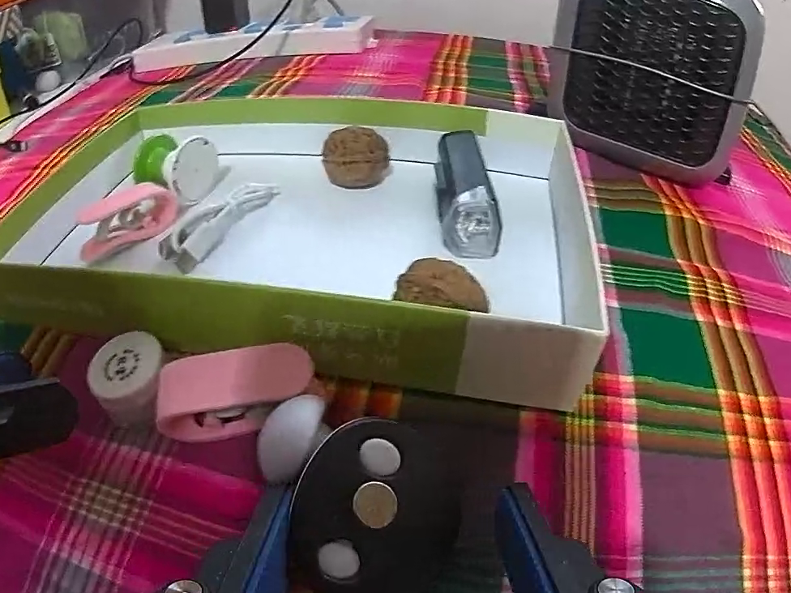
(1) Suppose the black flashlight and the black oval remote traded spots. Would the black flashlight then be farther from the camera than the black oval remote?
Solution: no
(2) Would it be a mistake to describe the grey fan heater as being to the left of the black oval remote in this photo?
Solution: yes
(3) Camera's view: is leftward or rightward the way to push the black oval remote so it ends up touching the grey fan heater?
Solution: rightward
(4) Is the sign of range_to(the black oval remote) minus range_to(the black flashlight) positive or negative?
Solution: negative
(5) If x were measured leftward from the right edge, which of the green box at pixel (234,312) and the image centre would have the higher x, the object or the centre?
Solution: the object
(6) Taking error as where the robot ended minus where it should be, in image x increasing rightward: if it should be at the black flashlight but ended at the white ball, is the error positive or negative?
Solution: negative
